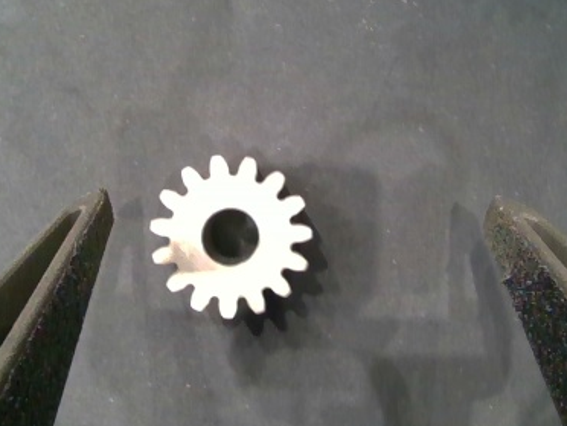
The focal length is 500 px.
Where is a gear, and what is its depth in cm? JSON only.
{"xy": [232, 232], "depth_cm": 15.0}
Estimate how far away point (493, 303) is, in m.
0.156
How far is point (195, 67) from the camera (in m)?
0.150
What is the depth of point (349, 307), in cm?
15.5
